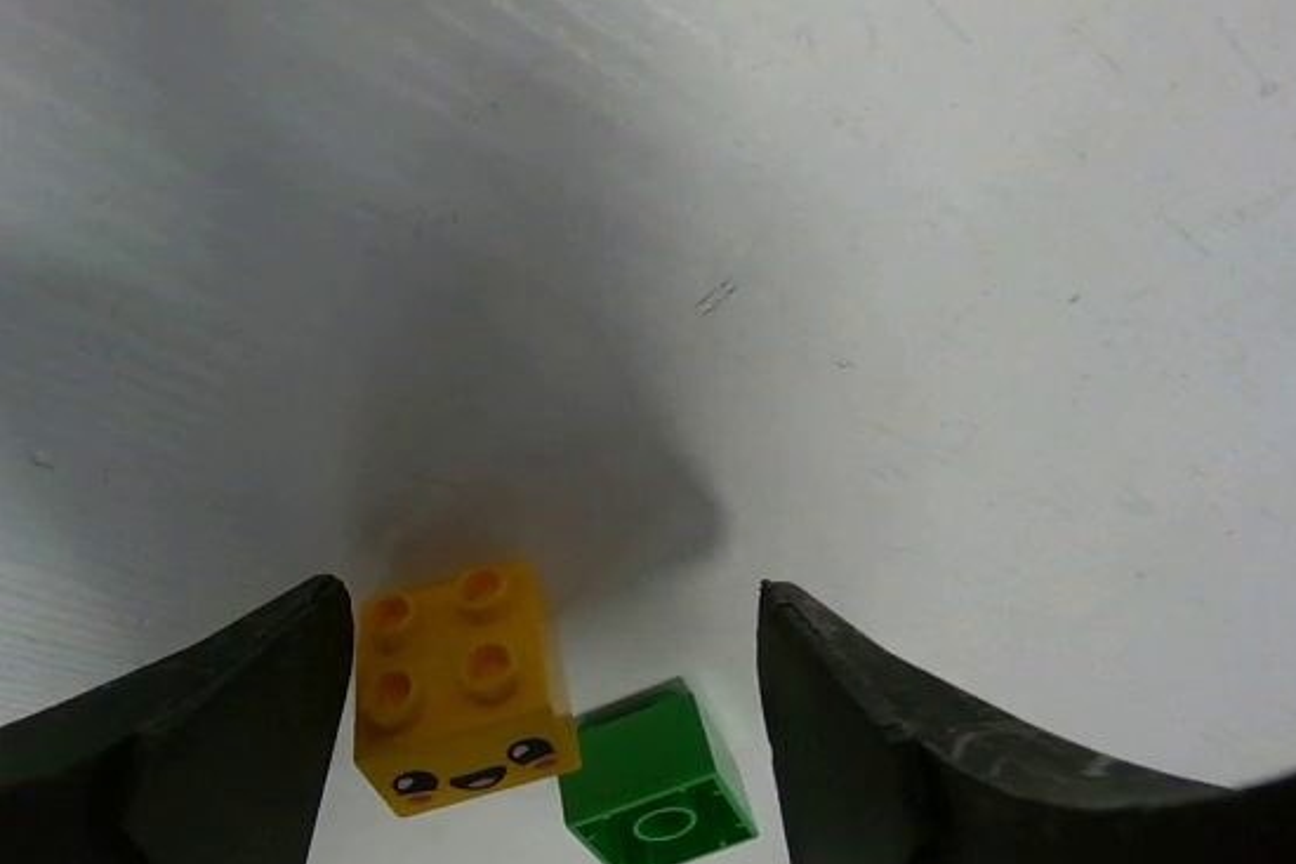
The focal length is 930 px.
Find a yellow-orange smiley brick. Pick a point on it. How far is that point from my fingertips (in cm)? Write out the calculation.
Where the fingertips would meet: pixel (549, 600), depth ≈ 14.9 cm
Yellow-orange smiley brick: pixel (455, 681), depth ≈ 14.6 cm
Forward = object depth - fingertip depth = 14.6 - 14.9 = -0.3 cm
Right of the fingertips ≈ -1.5 cm
Down from the fingertips ≈ 1.2 cm
Total distance = √(forward² + right² + down²) = √((-0.3)² + (-1.5)² + 1.2²) = 1.9 cm
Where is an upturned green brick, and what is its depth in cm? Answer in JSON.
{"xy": [660, 782], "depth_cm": 17.7}
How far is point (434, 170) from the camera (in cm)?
11.3
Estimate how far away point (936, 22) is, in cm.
11.1
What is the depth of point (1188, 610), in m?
0.206
